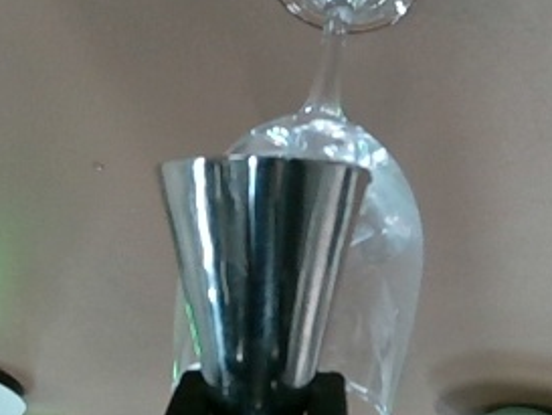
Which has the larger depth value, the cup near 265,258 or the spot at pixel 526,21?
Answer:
spot at pixel 526,21
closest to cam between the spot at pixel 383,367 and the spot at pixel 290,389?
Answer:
spot at pixel 290,389
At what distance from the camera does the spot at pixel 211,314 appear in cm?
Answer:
14.5
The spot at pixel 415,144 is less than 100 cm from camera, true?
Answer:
yes
